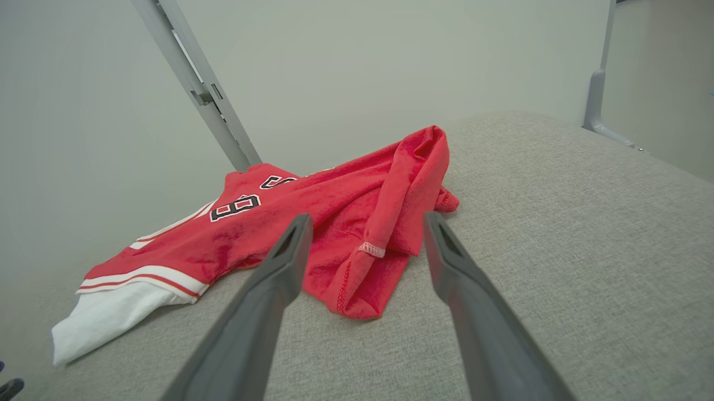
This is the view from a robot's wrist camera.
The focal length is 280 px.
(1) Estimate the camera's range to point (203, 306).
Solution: 24.1 cm
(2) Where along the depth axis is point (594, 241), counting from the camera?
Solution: 19.5 cm
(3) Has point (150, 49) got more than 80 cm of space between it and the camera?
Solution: No
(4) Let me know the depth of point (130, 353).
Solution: 22.1 cm
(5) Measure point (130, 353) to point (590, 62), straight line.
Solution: 104.8 cm
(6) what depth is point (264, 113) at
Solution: 65.3 cm
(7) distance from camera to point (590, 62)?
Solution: 69.5 cm
